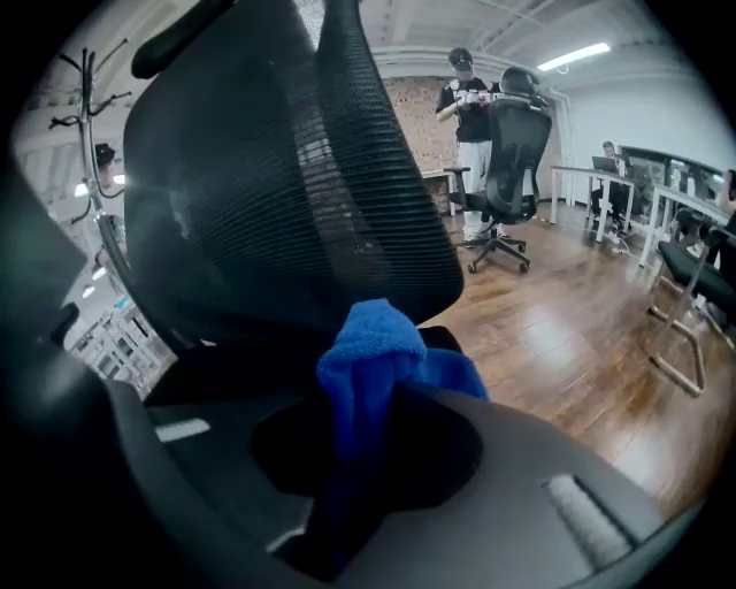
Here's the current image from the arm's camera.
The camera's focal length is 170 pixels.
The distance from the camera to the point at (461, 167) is 831 mm.
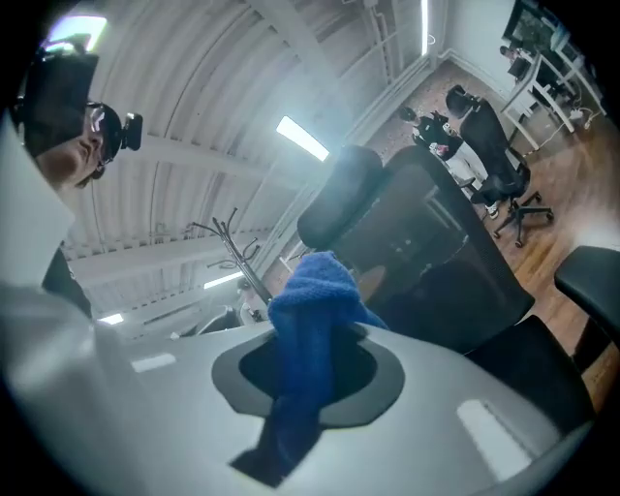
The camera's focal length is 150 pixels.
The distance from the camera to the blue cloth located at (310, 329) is 79 mm.
